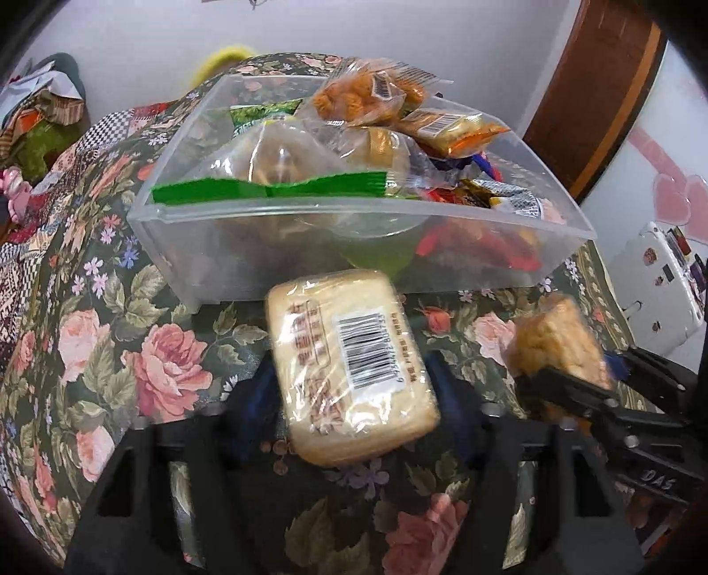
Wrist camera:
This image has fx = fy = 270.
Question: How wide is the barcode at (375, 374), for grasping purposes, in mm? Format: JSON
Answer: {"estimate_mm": 20}

